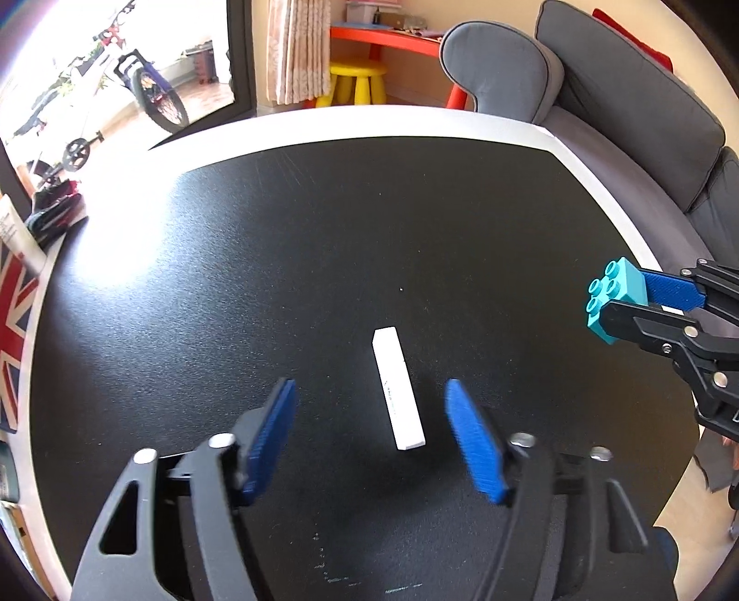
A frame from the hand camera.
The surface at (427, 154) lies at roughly 0.244 metres from the camera.
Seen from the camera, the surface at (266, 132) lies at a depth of 0.243 metres.
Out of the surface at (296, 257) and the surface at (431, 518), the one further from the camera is the surface at (296, 257).
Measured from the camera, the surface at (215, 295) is 0.153 metres away.
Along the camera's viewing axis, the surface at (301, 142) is 0.234 metres out.
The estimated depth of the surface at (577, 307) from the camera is 0.179 metres.
